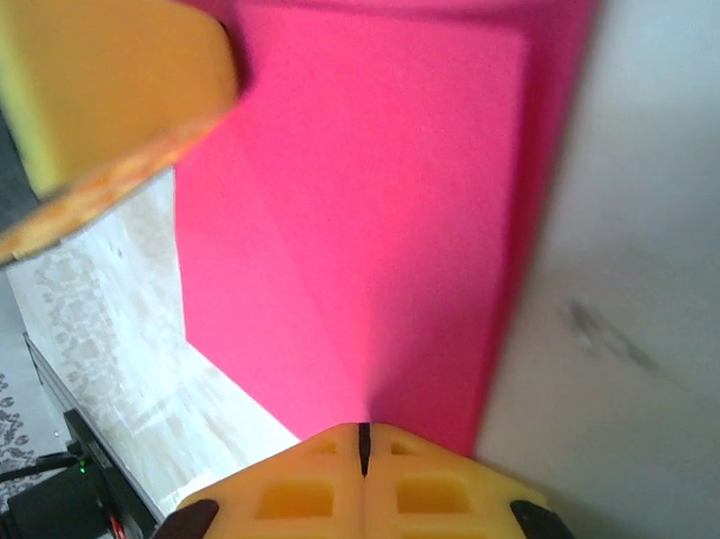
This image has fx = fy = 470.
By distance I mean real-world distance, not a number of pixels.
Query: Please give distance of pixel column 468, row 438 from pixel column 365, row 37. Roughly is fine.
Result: 64 millimetres
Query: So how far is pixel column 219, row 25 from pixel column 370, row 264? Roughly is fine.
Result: 51 millimetres
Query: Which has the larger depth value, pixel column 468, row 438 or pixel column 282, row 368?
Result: Pixel column 282, row 368
